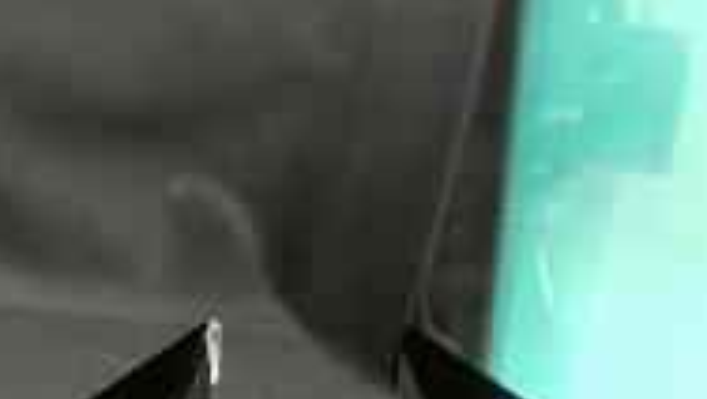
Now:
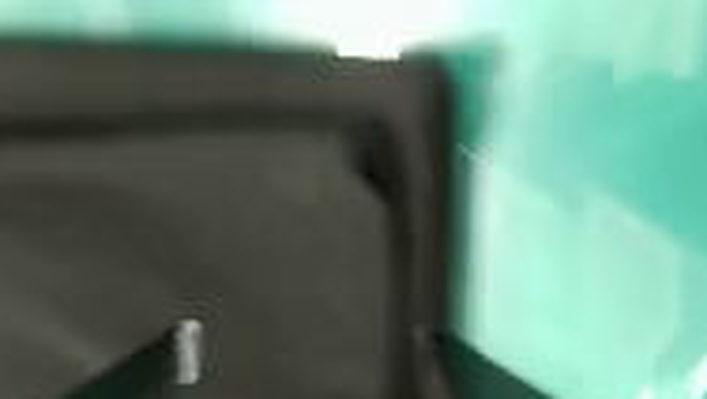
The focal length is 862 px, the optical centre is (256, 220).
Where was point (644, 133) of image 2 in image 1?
out of view
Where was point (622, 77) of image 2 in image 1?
out of view
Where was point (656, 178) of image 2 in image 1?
out of view
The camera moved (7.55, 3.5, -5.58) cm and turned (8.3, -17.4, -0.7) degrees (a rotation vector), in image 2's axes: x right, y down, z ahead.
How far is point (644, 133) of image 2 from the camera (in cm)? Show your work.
Same point in image 1: out of view, so can't triangulate
Depth by eye ≈ 20.1 cm
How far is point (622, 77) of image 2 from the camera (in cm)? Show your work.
Same point in image 1: out of view, so can't triangulate
Depth by eye ≈ 19.9 cm
